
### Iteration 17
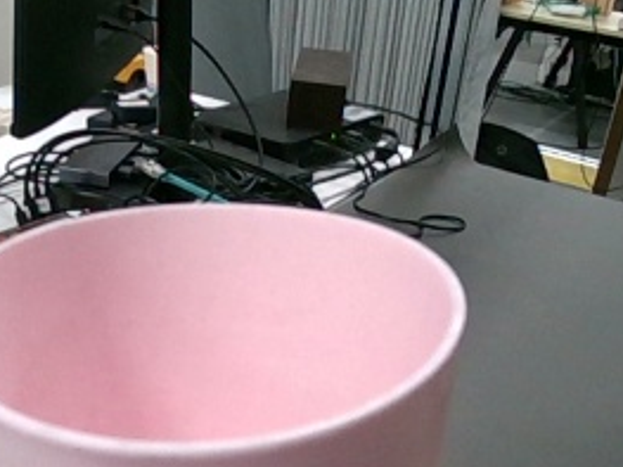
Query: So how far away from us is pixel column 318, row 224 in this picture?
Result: 14.7 centimetres

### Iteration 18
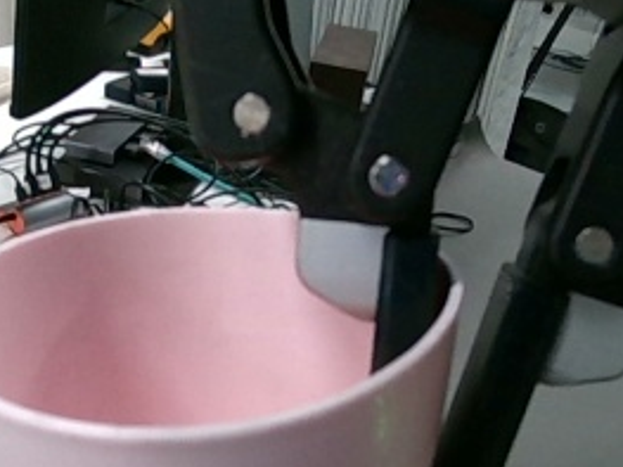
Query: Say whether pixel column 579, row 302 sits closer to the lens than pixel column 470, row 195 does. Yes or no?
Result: Yes
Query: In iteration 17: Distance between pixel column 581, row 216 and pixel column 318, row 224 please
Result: 117.4 centimetres
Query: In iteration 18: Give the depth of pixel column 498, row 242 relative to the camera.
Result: 113.1 centimetres
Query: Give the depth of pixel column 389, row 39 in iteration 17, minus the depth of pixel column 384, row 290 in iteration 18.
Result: 247.6 centimetres
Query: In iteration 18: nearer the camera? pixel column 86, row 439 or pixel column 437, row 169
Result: Pixel column 86, row 439
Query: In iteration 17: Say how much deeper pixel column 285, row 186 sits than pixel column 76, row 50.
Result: 15.0 centimetres
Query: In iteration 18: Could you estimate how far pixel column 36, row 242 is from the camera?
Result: 14.1 centimetres
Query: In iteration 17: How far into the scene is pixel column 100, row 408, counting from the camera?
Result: 14.8 centimetres
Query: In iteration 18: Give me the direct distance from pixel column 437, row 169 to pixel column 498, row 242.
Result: 103.0 centimetres
